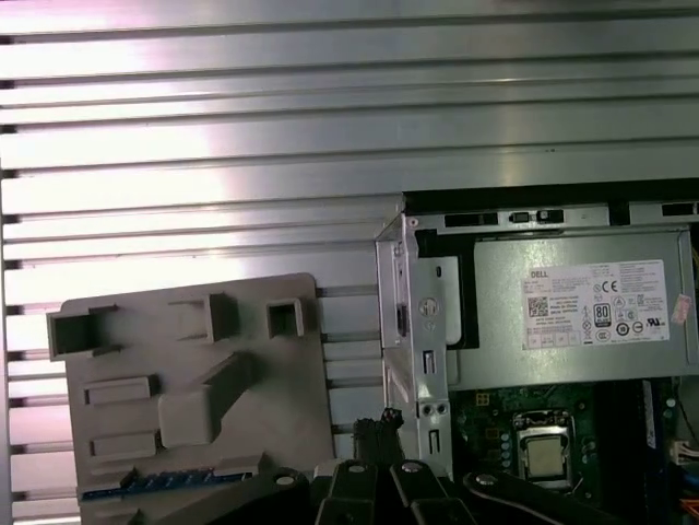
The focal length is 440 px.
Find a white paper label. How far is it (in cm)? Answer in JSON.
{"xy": [613, 303], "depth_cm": 22.5}
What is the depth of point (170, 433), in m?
0.229
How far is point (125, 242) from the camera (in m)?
0.376
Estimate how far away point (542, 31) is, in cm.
38.9
